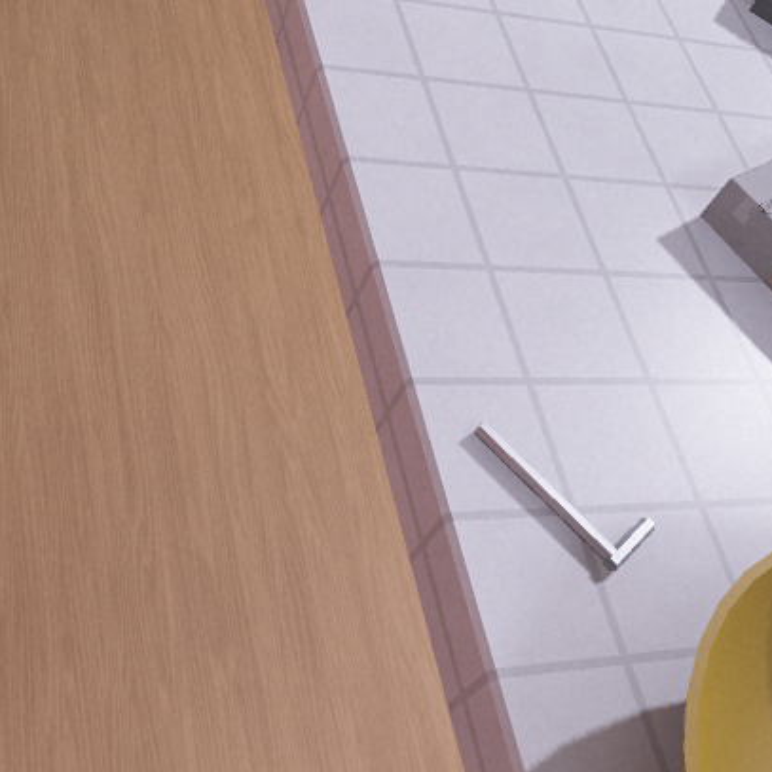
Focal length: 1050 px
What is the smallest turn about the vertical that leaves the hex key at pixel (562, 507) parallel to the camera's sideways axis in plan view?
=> 42 degrees.
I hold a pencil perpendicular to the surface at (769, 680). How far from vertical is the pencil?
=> 36 degrees.
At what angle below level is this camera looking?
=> 49 degrees.
